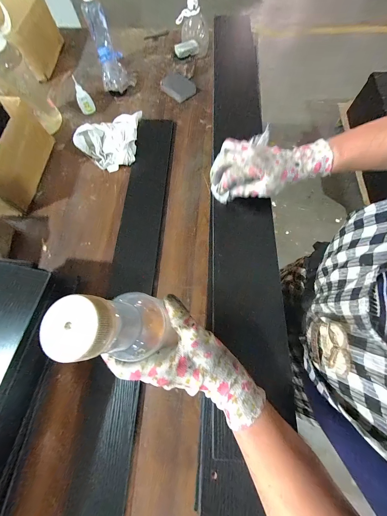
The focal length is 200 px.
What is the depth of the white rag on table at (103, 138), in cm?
55.2
